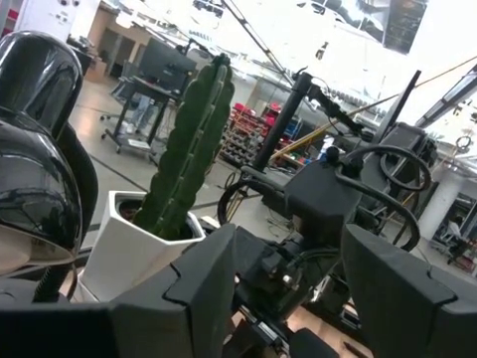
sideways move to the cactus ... Left 0.103 m
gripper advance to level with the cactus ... 0.283 m
